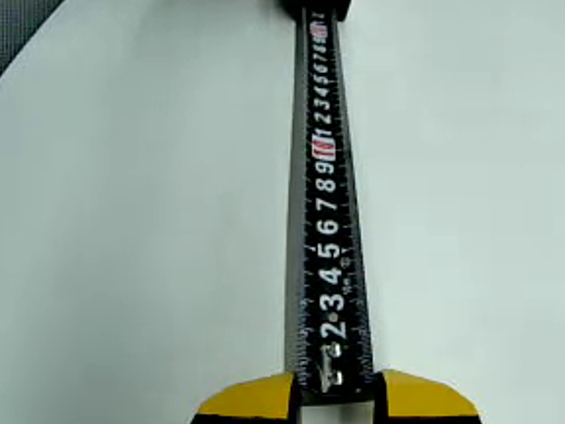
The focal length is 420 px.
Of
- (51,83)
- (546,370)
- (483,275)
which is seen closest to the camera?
(546,370)

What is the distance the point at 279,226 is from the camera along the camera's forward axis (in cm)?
16.9

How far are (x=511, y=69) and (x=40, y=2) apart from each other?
41.1 cm

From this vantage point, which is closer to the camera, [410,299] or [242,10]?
[410,299]

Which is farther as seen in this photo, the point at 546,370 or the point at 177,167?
the point at 177,167

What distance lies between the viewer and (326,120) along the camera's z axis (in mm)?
187

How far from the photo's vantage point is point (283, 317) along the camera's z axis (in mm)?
147

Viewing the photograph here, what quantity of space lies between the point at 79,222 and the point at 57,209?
0.64 inches

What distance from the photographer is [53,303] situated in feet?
0.493

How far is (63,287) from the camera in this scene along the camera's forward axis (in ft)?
0.506

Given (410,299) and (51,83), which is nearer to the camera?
(410,299)

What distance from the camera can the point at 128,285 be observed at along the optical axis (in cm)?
15.5

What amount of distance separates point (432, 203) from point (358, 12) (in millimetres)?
165

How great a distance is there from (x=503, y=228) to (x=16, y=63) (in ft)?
1.085

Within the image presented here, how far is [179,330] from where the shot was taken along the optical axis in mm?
145

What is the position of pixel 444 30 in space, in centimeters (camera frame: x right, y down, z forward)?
(11.1, -12.6, 25.3)

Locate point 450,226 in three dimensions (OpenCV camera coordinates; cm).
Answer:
(7.0, 0.7, 16.6)

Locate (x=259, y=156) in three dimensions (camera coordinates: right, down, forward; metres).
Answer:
(-0.011, -0.026, 0.190)

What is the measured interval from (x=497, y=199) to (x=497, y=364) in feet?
0.255

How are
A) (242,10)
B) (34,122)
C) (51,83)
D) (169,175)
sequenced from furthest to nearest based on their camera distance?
1. (242,10)
2. (51,83)
3. (34,122)
4. (169,175)

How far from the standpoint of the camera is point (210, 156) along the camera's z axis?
191mm

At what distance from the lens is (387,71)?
225mm
